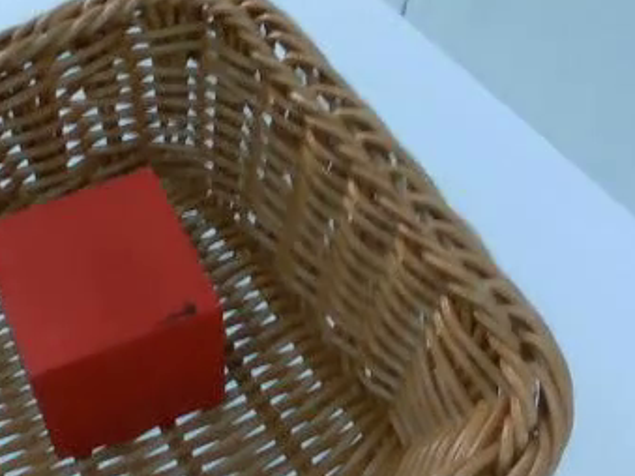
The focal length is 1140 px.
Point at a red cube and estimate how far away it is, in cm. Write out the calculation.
Pixel: (105, 308)
Edge pixels: (17, 346), (206, 273)
Apparent size = √((206 - 17)² + (346 - 273)²) = 203 px
Physical size ≈ 5.1 cm
Distance from the camera = focal length × physical size / apparent size = 1140 × 5.1 / 203 = 28.6 cm
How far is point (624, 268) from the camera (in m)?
0.69
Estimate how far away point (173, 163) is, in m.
0.38
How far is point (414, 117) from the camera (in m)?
0.76
